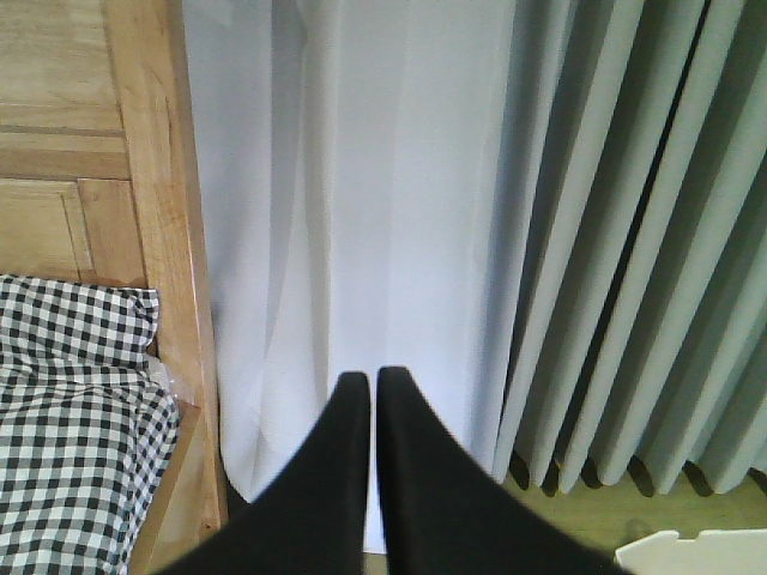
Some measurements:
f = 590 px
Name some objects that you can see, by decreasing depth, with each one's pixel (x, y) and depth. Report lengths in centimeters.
white curtain: [551, 213]; 94.0 cm
wooden bed frame: [98, 181]; 69.9 cm
black white checkered bedding: [88, 439]; 61.0 cm

